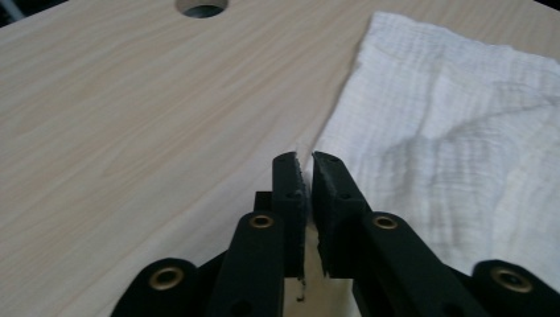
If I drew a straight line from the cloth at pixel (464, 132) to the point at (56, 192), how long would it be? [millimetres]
268

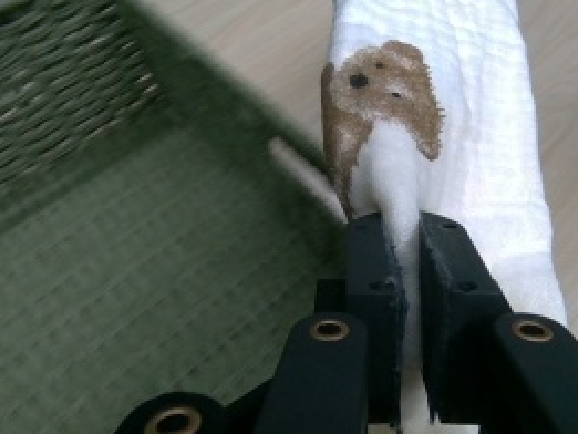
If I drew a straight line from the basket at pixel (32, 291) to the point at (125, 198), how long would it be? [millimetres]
81

